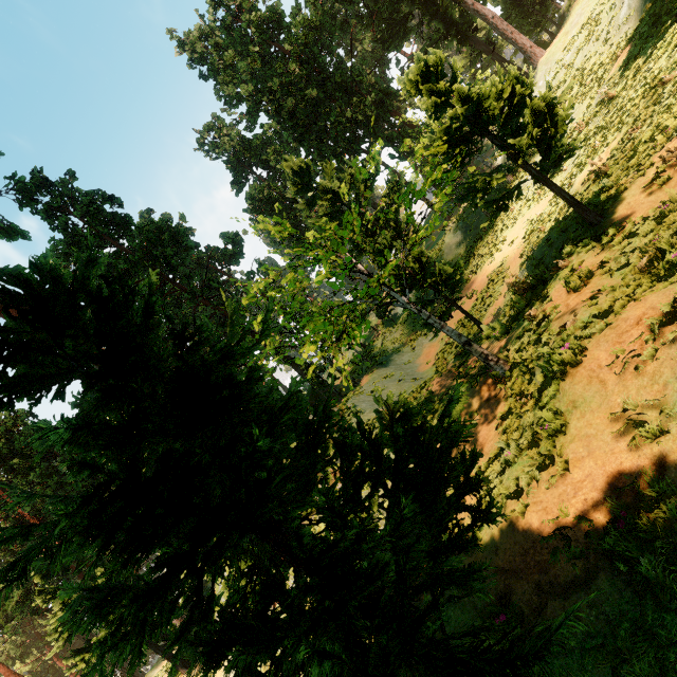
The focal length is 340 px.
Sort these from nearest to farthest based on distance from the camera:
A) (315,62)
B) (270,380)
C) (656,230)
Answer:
(270,380) < (656,230) < (315,62)

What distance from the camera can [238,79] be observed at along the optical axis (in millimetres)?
44031

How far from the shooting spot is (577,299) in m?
7.39

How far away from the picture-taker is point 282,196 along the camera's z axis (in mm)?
46438

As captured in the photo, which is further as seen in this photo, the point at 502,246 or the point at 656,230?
the point at 502,246

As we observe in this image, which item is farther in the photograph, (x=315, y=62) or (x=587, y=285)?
(x=315, y=62)

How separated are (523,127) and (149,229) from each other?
2373cm

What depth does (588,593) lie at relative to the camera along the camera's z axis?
380 cm

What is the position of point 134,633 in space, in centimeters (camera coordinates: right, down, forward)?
(-76, 110, 126)

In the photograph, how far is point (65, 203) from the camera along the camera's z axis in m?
27.3

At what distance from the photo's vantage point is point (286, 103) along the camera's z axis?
34844 mm

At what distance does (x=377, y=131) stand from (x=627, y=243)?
34018mm

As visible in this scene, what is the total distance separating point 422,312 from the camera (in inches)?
354

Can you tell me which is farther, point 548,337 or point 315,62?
point 315,62

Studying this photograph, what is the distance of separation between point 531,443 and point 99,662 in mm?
6059

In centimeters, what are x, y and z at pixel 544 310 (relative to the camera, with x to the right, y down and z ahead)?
(520, -71, 856)

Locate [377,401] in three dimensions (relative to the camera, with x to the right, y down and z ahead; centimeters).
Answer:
(39, 64, 346)

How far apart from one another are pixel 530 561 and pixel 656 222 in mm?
6961

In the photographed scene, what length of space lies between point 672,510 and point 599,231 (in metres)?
7.46

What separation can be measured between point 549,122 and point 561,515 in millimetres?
7765

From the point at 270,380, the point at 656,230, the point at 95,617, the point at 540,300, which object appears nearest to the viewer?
the point at 95,617

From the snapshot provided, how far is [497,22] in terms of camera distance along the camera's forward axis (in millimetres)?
30281

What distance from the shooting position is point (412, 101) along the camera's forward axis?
46.0m
